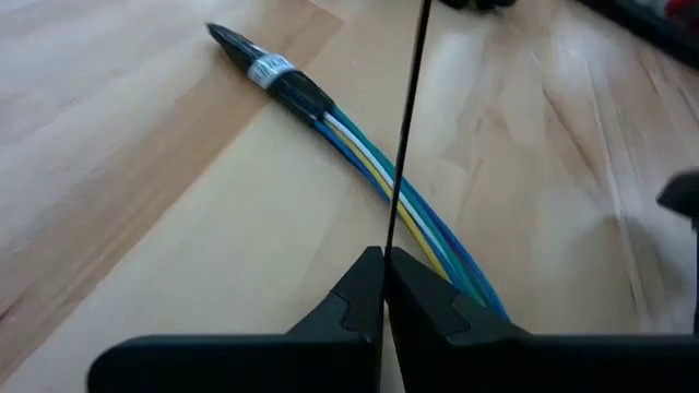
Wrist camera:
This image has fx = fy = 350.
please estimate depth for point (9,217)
9.9 centimeters
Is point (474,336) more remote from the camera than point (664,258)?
no
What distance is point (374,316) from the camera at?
6.4 centimeters
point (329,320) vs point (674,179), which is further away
point (674,179)
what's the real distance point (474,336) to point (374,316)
1.7 centimeters
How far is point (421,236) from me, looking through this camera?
13.4 centimeters
